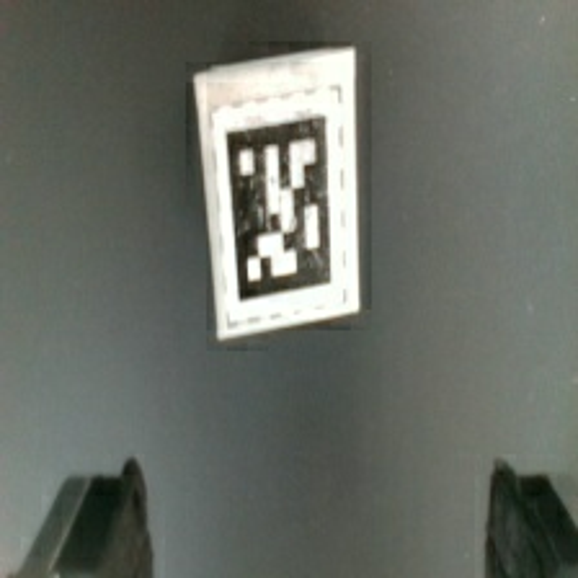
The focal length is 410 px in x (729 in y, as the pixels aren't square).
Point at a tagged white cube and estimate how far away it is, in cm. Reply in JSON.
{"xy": [277, 135], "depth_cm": 8.0}
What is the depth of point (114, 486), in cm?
7.4
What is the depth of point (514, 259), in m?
0.12
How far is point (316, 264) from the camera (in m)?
0.09
